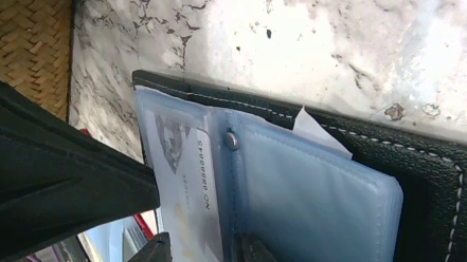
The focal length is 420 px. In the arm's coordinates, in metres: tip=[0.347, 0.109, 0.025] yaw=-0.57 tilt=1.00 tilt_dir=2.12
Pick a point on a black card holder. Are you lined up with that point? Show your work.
Black card holder: at (444, 175)
Where the gripper would land if lowered straight down: (213, 240)
Gap right in the picture: about 0.071 m
Gap up in the picture: about 0.052 m
Picture right, in the arm's axes = (cos(yaw), sin(yaw)) = (cos(-0.57), sin(-0.57)) = (0.842, -0.540)
Picture up, in the arm's axes = (-sin(yaw), cos(yaw)) = (0.540, 0.842)
Move = gap right * picture right + gap up * picture up = 0.071 * (0.842, -0.540) + 0.052 * (0.540, 0.842) = (0.088, 0.005) m
Target = tip + move = (0.347, 0.109) + (0.088, 0.005) = (0.435, 0.114) m
Length of the move = sqrt(0.088^2 + 0.005^2) = 0.088 m
Lined up (within 0.02 m)? 0.088 >= 0.02, so no
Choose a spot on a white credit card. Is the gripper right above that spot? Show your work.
White credit card: at (180, 151)
Where the gripper would land if lowered straight down: (213, 240)
Gap right in the picture: about -0.018 m
Gap up in the picture: about 0.029 m
Picture right, in the arm's axes = (cos(yaw), sin(yaw)) = (cos(-0.57), sin(-0.57)) = (0.842, -0.540)
Picture up, in the arm's axes = (-sin(yaw), cos(yaw)) = (0.540, 0.842)
Move = gap right * picture right + gap up * picture up = -0.018 * (0.842, -0.540) + 0.029 * (0.540, 0.842) = (0.001, 0.034) m
Target = tip + move = (0.347, 0.109) + (0.001, 0.034) = (0.348, 0.143) m
Length of the move = sqrt(0.001^2 + 0.034^2) = 0.034 m
Lined up (within 0.02 m)? 0.034 >= 0.02, so no
